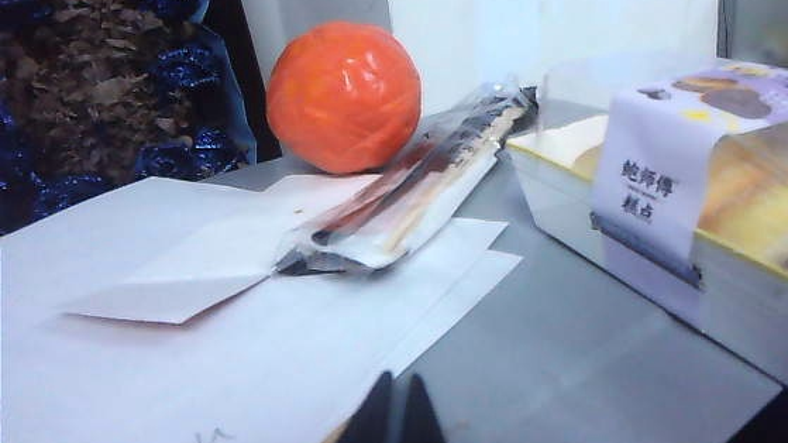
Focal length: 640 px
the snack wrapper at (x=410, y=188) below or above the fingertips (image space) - Above.
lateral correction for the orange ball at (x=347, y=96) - Left.
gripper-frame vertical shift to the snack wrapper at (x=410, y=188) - Down 0.08 m.
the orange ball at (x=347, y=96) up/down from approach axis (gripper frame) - Down 0.05 m.
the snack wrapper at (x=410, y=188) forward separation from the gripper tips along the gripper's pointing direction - 0.17 m.
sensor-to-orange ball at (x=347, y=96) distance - 0.29 m.
